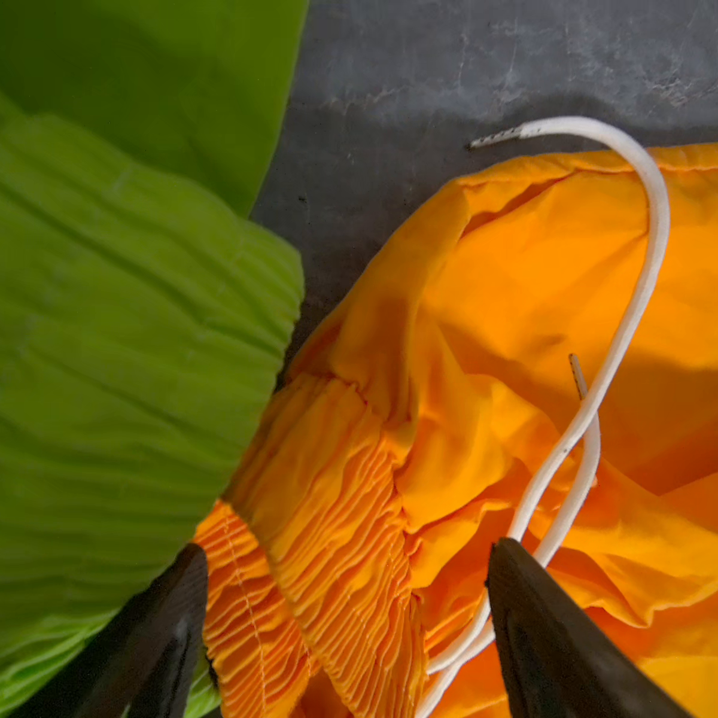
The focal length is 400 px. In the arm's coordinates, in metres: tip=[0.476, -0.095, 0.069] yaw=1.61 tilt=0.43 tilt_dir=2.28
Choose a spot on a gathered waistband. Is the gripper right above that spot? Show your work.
Gathered waistband: pixel (336, 539)
Where the gripper would land: (330, 543)
Gap right in the picture ≈ 0.002 m
Gap up in the picture ≈ -0.001 m
Picture right, in the arm's axes = (cos(yaw), sin(yaw)) = (cos(1.61), sin(1.61)) = (-0.039, 0.999)
Picture up, in the arm's axes = (-sin(yaw), cos(yaw)) = (-0.999, -0.039)
Move = gap right · picture right + gap up · picture up = 0.002 · (-0.039, 0.999) + (-0.001) · (-0.999, -0.039) = (0.001, 0.002) m
Target = tip + move = (0.476, -0.095) + (0.001, 0.002) = (0.477, -0.093) m
Length of the move = √(0.001² + 0.002²) = 0.002 m
Lined up (within 0.02 m)? 0.002 < 0.02, so yes
